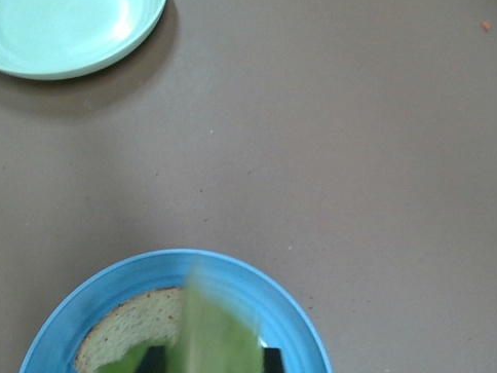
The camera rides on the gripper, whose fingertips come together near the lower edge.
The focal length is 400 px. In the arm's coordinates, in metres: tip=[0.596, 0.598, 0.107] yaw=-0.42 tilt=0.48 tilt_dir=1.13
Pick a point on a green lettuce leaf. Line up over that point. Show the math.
Green lettuce leaf: at (215, 360)
Spot straight below the gripper: (216, 371)
Offset right in the picture ≈ 0.000 m
Offset up in the picture ≈ 0.005 m
Picture right, in the arm's axes = (cos(yaw), sin(yaw)) = (cos(-0.42), sin(-0.42)) = (0.913, -0.408)
Picture up, in the arm's axes = (-sin(yaw), cos(yaw)) = (0.408, 0.913)
Move = offset right * picture right + offset up * picture up = 0.000 * (0.913, -0.408) + 0.005 * (0.408, 0.913) = (0.002, 0.005) m
Goal = tip + move = (0.596, 0.598) + (0.002, 0.005) = (0.598, 0.603) m
Length of the move = sqrt(0.002^2 + 0.005^2) = 0.005 m
Lined up to begin with (within 0.02 m)? 0.005 < 0.02, so yes
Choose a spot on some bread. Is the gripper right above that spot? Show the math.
Bread: at (131, 323)
Spot straight below the gripper: (216, 371)
Offset right in the picture ≈ -0.058 m
Offset up in the picture ≈ 0.031 m
Picture right, in the arm's axes = (cos(yaw), sin(yaw)) = (cos(-0.42), sin(-0.42)) = (0.913, -0.408)
Picture up, in the arm's axes = (-sin(yaw), cos(yaw)) = (0.408, 0.913)
Move = offset right * picture right + offset up * picture up = -0.058 * (0.913, -0.408) + 0.031 * (0.408, 0.913) = (-0.040, 0.052) m
Goal = tip + move = (0.596, 0.598) + (-0.040, 0.052) = (0.556, 0.650) m
Length of the move = sqrt((-0.040)^2 + 0.052^2) = 0.066 m
Lined up (within 0.02 m)? 0.066 >= 0.02, so no
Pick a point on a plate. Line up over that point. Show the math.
Plate: at (300, 328)
Spot straight below the gripper: (216, 371)
Offset right in the picture ≈ 0.052 m
Offset up in the picture ≈ 0.026 m
Picture right, in the arm's axes = (cos(yaw), sin(yaw)) = (cos(-0.42), sin(-0.42)) = (0.913, -0.408)
Picture up, in the arm's axes = (-sin(yaw), cos(yaw)) = (0.408, 0.913)
Move = offset right * picture right + offset up * picture up = 0.052 * (0.913, -0.408) + 0.026 * (0.408, 0.913) = (0.058, 0.003) m
Goal = tip + move = (0.596, 0.598) + (0.058, 0.003) = (0.654, 0.601) m
Length of the move = sqrt(0.058^2 + 0.003^2) = 0.058 m
Lined up to begin with (within 0.02 m)? 0.058 >= 0.02, so no
